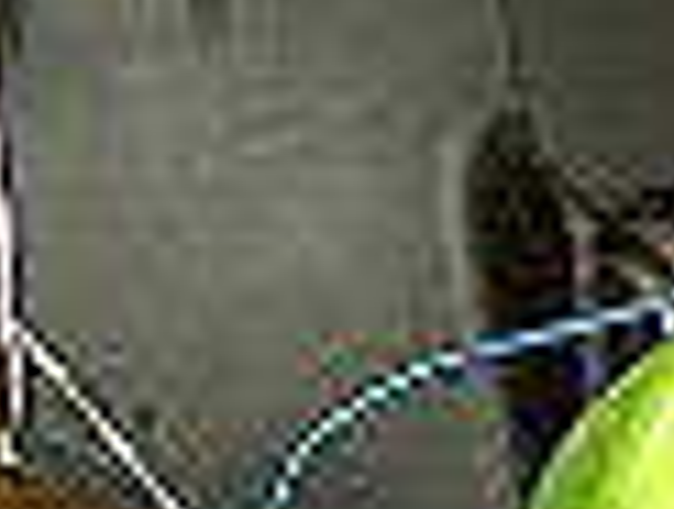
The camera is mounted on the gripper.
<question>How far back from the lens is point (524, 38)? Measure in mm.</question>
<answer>Looks like 489 millimeters.</answer>
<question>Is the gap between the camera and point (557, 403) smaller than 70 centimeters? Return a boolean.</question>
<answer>true</answer>
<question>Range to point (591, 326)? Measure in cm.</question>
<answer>Estimated at 38 centimeters.</answer>
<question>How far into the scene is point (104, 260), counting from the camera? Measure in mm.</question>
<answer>Point (104, 260) sits about 401 millimeters away.</answer>
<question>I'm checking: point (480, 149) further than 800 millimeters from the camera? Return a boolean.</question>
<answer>false</answer>
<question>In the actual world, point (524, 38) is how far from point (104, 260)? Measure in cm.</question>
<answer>Looks like 23 centimeters.</answer>
